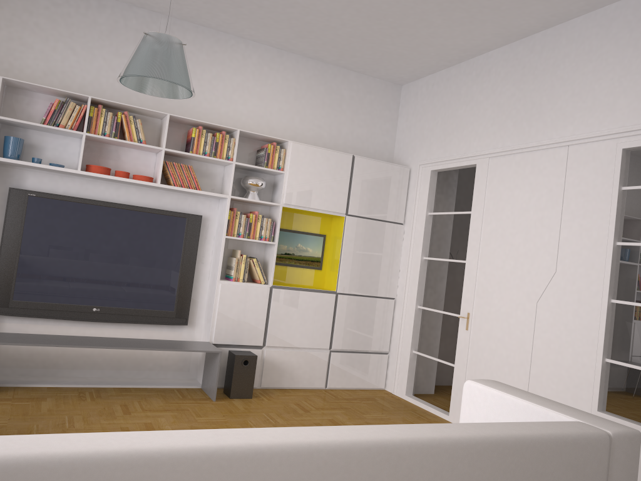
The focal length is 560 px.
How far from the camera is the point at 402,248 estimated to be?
616 cm

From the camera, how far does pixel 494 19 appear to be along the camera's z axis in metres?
4.64

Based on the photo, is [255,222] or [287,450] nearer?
[287,450]

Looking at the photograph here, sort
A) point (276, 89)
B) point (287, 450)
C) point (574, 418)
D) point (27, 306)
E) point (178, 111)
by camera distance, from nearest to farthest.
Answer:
1. point (287, 450)
2. point (574, 418)
3. point (27, 306)
4. point (178, 111)
5. point (276, 89)

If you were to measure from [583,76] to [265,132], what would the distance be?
120 inches

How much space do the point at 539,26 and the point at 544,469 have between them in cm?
393

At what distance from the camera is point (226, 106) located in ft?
18.6

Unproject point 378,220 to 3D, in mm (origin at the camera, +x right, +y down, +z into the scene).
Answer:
(631, -95, 6052)

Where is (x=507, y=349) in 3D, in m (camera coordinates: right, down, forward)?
(1.56, 1.01, 4.62)

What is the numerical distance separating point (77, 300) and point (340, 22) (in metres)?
3.44

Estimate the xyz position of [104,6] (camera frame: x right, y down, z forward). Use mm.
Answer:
(-2008, -2063, 5152)

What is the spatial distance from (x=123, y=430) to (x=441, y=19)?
4.10 m

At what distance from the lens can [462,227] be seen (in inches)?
269

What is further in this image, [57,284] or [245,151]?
[245,151]

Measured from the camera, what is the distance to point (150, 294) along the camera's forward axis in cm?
519

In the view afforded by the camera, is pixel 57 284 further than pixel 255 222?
No

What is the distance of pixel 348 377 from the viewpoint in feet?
19.3

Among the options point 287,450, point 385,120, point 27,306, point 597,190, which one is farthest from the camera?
point 385,120

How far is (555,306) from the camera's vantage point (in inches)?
167

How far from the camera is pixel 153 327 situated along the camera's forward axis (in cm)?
528

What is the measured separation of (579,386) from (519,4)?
2.92m

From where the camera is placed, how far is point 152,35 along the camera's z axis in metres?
3.29

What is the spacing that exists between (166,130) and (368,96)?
2474 mm
